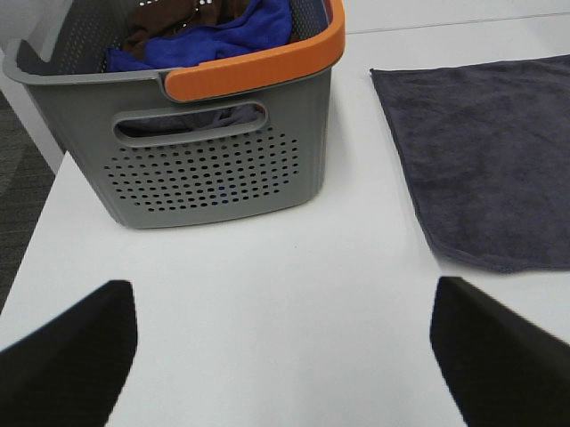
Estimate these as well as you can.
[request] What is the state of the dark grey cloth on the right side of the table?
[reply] Spread out flat
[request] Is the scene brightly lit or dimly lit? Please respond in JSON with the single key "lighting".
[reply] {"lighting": "brightly lit"}
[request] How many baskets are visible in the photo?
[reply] There is one basket.
[request] How far back from the lens is the surface at [566, 353]? (Unit: cm) A rough figure will do.
[reply] 8
